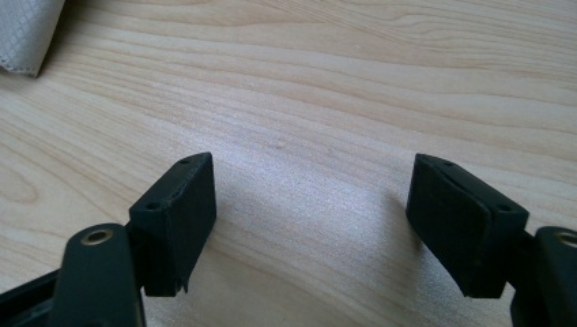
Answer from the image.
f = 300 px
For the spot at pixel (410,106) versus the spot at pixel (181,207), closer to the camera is the spot at pixel (181,207).
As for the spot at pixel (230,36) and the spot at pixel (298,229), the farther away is the spot at pixel (230,36).
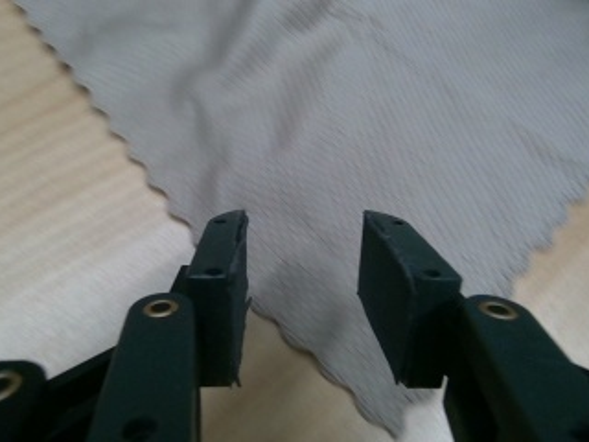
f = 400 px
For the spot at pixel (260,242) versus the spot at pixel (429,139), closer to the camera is the spot at pixel (260,242).
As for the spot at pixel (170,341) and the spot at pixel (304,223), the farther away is the spot at pixel (304,223).
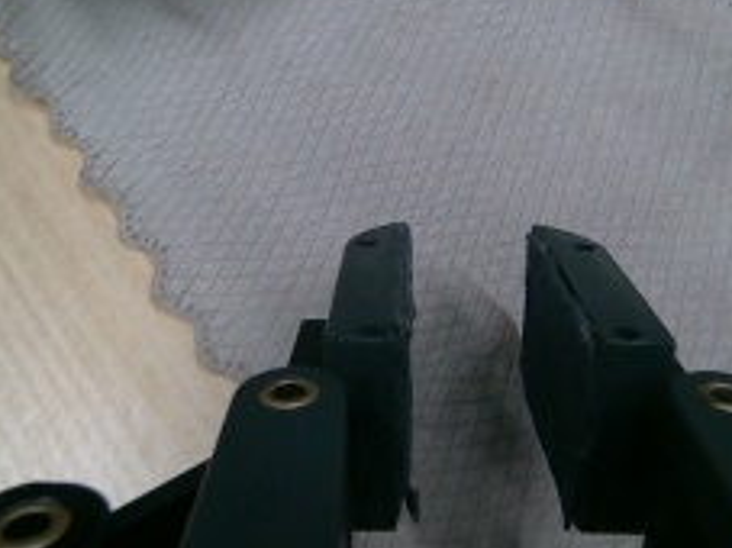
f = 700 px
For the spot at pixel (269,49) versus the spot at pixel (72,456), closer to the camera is the spot at pixel (72,456).
